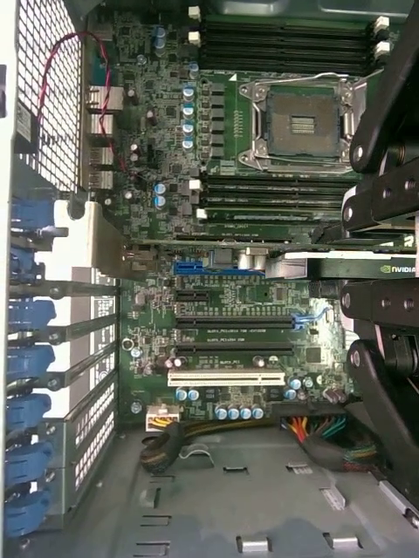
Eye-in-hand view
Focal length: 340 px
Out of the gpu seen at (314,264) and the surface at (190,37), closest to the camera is the gpu seen at (314,264).
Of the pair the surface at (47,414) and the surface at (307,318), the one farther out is the surface at (307,318).
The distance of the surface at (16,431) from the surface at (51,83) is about 17.1cm.
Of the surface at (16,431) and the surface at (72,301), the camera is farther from the surface at (72,301).
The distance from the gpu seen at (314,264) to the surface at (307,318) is 14.1cm.
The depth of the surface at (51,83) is 17.9cm.
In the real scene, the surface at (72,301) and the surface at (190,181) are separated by 12.8cm, point to point.
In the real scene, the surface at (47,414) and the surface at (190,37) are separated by 26.7cm, point to point.
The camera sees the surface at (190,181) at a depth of 25.0cm.
